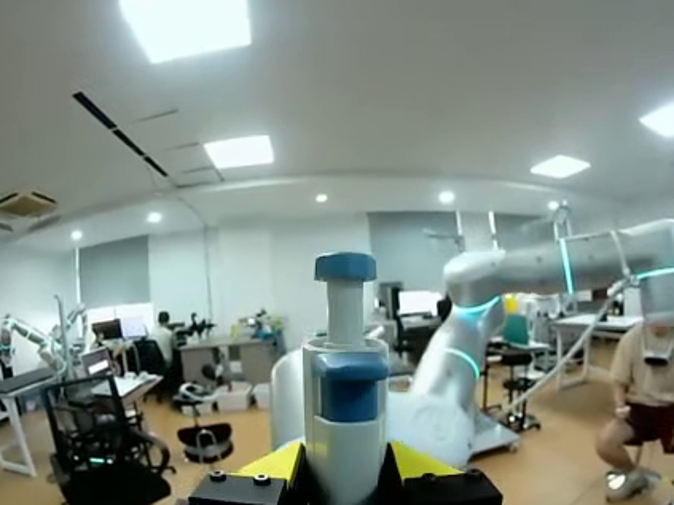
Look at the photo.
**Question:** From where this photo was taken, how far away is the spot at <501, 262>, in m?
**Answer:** 0.567 m.

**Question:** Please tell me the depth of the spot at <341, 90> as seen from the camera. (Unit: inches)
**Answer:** 90.0 in.

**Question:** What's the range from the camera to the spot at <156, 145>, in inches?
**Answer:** 102.0 in.

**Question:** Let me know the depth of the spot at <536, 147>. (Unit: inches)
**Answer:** 123.5 in.

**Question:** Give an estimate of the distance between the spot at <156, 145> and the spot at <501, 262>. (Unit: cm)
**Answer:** 292.7 cm.

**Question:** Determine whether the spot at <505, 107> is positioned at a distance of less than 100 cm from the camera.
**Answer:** Nope.

